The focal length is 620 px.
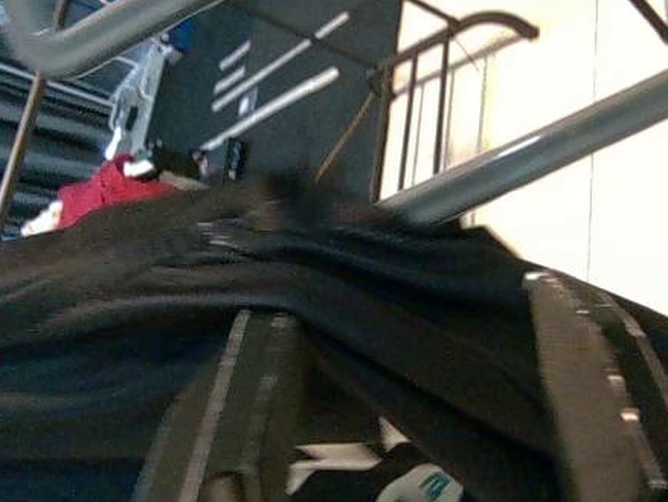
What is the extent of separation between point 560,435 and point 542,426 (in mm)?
17

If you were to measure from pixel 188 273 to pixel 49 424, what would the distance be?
0.04m

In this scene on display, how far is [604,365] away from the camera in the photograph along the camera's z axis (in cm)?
8.1

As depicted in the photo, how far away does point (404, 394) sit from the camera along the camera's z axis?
10.4cm

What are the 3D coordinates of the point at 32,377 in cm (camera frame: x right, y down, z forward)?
(-5.5, 2.3, 11.8)

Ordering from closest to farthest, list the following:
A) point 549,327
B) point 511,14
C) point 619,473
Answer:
point 619,473 → point 549,327 → point 511,14

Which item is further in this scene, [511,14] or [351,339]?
[511,14]

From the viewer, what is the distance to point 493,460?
10.5 centimetres

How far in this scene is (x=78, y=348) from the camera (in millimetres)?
115

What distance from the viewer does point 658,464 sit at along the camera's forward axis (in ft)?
0.22

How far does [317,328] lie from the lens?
0.328ft

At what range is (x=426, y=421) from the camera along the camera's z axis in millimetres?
105

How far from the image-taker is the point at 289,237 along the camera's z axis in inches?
4.26

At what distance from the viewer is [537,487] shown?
0.340ft

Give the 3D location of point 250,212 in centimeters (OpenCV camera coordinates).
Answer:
(-1.5, -0.7, 11.4)

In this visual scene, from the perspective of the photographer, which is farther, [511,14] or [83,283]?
[511,14]

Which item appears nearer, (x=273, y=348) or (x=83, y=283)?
(x=273, y=348)

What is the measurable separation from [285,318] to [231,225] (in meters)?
0.03

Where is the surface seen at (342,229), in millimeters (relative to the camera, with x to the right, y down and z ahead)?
(2, -4, 108)

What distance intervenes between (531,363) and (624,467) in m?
0.04

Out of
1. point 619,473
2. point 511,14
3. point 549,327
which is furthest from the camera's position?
point 511,14

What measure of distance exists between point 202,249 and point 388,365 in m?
0.04

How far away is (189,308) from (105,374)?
21 millimetres
